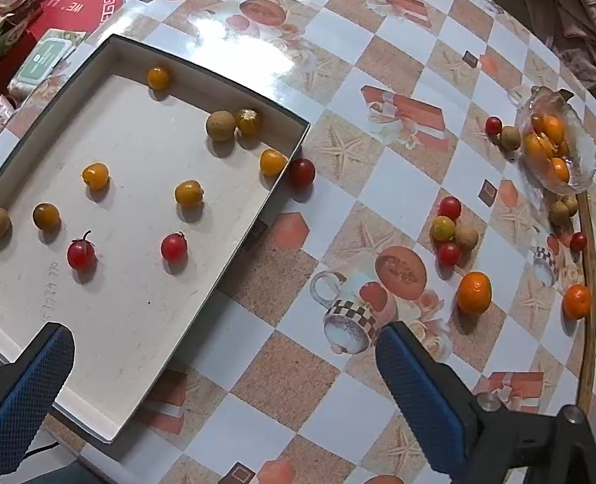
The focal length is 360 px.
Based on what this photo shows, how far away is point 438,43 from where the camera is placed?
0.373 meters

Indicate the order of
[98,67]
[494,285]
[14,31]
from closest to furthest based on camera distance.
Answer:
[98,67] < [494,285] < [14,31]

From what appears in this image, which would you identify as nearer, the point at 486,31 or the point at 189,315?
the point at 189,315

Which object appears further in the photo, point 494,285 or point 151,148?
point 494,285

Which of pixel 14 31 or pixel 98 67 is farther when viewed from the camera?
pixel 14 31

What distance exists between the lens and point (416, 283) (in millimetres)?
308

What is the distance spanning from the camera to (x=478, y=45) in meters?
0.388

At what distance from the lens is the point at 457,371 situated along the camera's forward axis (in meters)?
0.300

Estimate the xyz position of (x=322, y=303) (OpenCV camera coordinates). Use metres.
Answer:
(0.020, 0.050, 0.291)

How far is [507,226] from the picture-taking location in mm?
338

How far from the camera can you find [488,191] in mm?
341

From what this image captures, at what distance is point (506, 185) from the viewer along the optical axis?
34.8 cm

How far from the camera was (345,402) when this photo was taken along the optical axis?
10.98 inches

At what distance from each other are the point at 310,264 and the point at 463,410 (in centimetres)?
22.1

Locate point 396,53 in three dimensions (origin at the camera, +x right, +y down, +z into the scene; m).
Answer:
(0.119, -0.205, 0.355)

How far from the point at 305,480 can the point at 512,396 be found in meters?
0.226

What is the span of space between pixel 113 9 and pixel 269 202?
57.0cm

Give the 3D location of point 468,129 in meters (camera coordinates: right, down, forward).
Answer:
(0.193, -0.117, 0.352)

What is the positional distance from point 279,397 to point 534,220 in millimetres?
327

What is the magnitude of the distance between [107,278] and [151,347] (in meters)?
0.065

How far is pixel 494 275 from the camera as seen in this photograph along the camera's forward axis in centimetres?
32.5

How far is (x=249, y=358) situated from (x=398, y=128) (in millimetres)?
251

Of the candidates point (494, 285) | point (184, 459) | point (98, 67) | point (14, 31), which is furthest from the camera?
point (14, 31)
